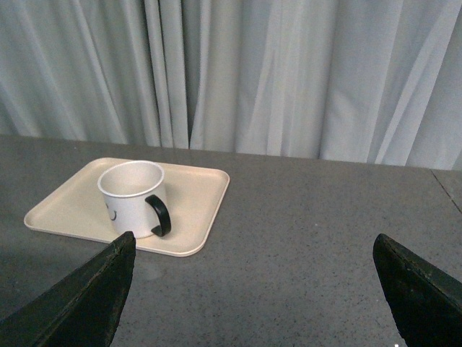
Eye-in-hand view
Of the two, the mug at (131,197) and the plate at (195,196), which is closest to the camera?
The mug

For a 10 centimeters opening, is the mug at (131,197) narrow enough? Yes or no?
Yes

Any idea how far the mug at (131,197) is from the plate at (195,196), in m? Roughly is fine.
Approx. 0.16 meters

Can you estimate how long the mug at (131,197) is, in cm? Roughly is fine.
Approx. 12 centimeters

